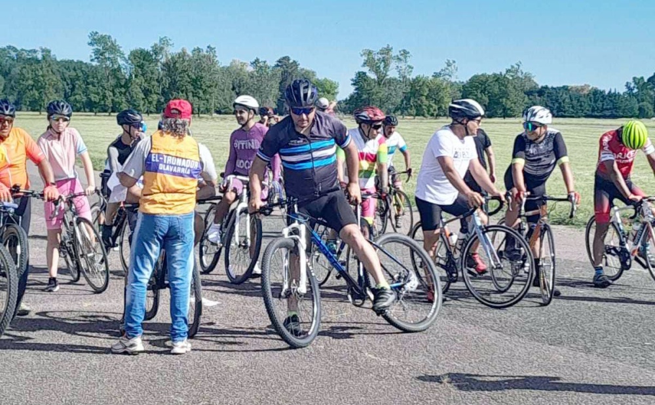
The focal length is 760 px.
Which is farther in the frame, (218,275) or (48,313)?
(218,275)

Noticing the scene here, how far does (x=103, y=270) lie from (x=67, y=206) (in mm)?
732

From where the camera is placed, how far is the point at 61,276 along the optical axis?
8344 millimetres

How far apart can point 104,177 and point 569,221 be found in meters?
7.75

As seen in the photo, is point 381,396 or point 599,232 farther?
point 599,232

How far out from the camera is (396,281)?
6.34 m

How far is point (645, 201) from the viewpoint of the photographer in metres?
7.80

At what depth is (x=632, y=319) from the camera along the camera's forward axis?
6676 mm

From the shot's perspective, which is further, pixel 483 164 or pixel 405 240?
pixel 483 164

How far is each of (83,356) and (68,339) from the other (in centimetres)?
48

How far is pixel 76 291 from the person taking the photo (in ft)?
25.0

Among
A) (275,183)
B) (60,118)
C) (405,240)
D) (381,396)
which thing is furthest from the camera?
(275,183)

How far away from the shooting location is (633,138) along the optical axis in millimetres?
7746

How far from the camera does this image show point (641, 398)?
185 inches

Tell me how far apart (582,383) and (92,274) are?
478 centimetres

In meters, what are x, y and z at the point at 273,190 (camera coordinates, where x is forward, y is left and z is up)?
(9.87, 0.70, 0.16)

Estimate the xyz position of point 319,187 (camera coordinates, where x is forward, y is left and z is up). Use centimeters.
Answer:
(599, 6, 12)

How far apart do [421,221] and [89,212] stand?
11.2ft

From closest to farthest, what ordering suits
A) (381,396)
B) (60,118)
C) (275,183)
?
(381,396)
(60,118)
(275,183)

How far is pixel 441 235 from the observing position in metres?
7.23

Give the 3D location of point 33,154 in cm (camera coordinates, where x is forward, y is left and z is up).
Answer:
(690, 267, 44)

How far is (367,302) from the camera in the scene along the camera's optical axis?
7281mm

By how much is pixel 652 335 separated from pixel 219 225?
15.0 ft
